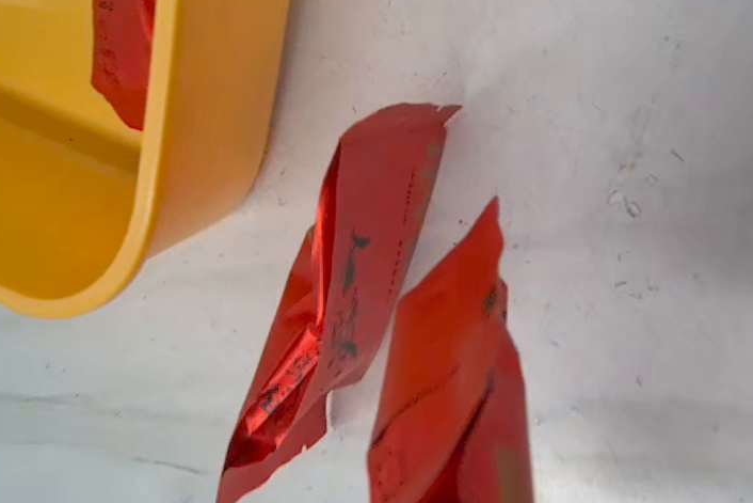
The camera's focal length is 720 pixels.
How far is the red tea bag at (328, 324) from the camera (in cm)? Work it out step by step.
Physical size ≈ 9.4 cm
Opposite edges: (272, 474), (411, 105)
Size in pixels = sqrt((411 - 272)^2 + (474 - 105)^2) = 394 px
Depth = focal length * physical size / size in pixels = 720 * 9.4 / 394 = 17.2 cm
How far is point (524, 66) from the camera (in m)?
0.191
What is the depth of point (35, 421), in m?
0.300
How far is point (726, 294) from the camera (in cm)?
16.7
